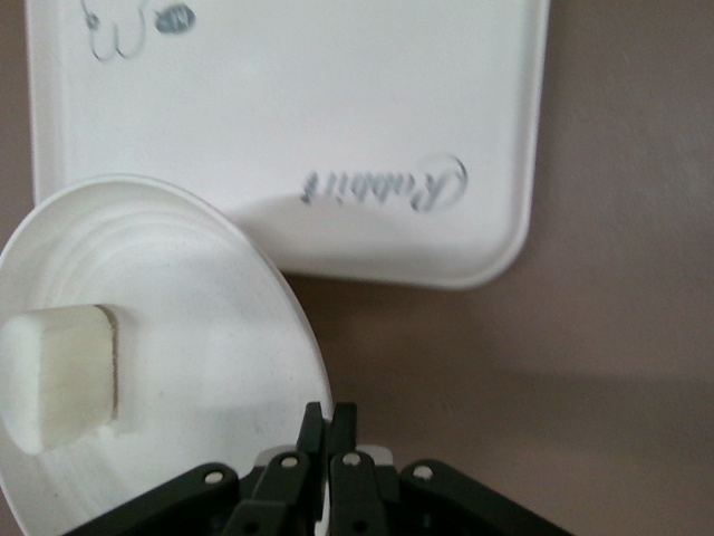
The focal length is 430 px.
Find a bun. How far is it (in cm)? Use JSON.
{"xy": [56, 374], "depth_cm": 17.6}
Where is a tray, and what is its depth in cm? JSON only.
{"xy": [289, 101], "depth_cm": 22.7}
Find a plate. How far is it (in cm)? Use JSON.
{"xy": [190, 335], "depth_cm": 18.5}
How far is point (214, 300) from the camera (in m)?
0.18
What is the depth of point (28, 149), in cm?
29.4
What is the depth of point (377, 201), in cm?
21.7
